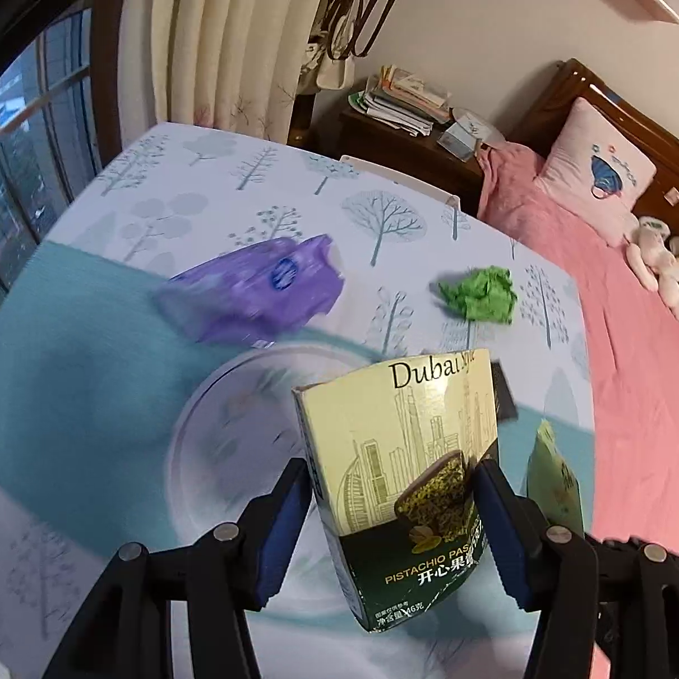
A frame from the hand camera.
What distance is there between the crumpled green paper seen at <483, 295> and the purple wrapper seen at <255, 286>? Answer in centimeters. 20.7
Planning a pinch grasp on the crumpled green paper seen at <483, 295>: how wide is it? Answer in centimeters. 5.2
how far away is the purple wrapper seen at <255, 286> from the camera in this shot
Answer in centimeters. 20.5
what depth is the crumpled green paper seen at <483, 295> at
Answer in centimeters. 31.4
